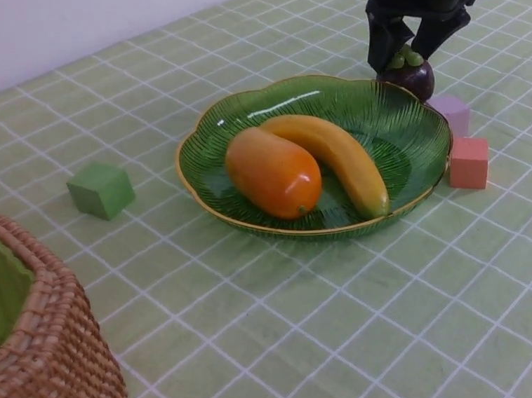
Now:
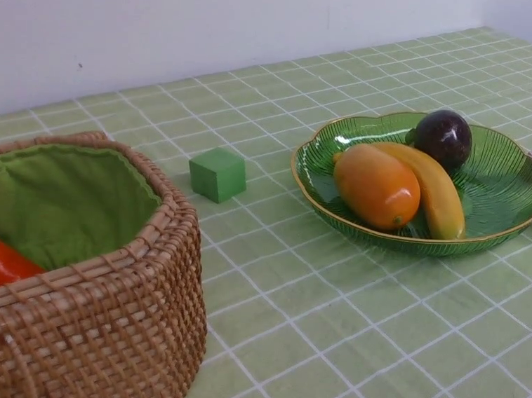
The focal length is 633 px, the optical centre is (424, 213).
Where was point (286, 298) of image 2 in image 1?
[199, 316]
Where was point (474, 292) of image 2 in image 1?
[392, 268]
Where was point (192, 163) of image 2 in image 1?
[70, 184]
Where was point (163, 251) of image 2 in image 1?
[48, 336]
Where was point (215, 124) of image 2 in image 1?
[88, 124]
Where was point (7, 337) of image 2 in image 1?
out of view
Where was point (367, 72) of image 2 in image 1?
[245, 27]
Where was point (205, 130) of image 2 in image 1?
[79, 134]
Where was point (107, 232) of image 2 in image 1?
out of view
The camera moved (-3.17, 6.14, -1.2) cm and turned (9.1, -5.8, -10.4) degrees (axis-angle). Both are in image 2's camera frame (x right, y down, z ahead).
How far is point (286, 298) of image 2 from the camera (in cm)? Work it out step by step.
Match in image 1: (199, 316)
Lens distortion: small
Without the rotation = (199, 316) rotated by (-9.1, 5.8, 10.4) degrees = (239, 380)
Shift in y = 380 - 298 = 82 px
Pixels from centre = 380 - 213 = 167 px
Depth = (focal length · move down - pixels from centre · move ahead) / shift = (633 · 6.14 - 167 · (-1.2)) / 82 = (3886.62 - (-200.4)) / 82 = 4087.02 / 82 = 49.8 cm
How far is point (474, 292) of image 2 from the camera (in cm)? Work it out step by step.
Match in image 1: (392, 268)
Lens distortion: small
Without the rotation = (392, 268) rotated by (-9.1, 5.8, 10.4) degrees = (437, 370)
Shift in y = 370 - 292 = 78 px
Pixels from centre = 370 - 213 = 157 px
Depth = (focal length · move down - pixels from centre · move ahead) / shift = (633 · 6.14 - 157 · (-1.2)) / 78 = (3886.62 - (-188.4)) / 78 = 4075.02 / 78 = 52.2 cm
